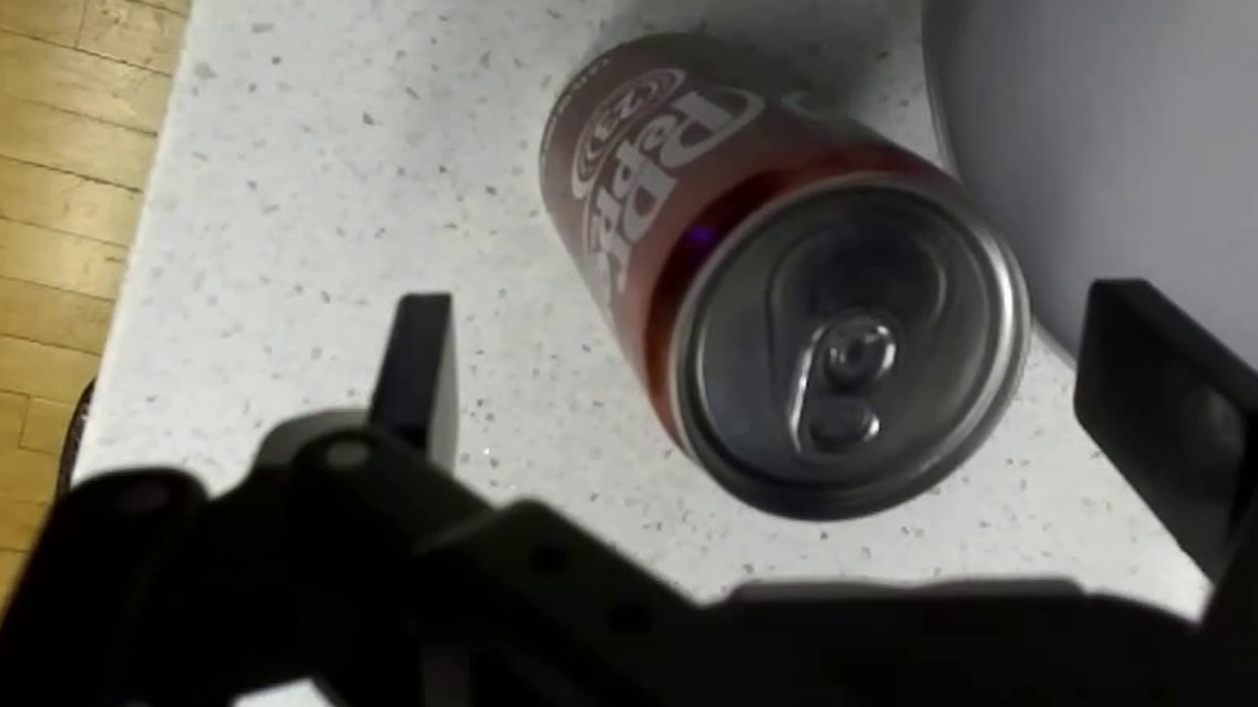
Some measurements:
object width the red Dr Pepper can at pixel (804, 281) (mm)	49
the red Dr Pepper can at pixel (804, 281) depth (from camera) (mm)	159
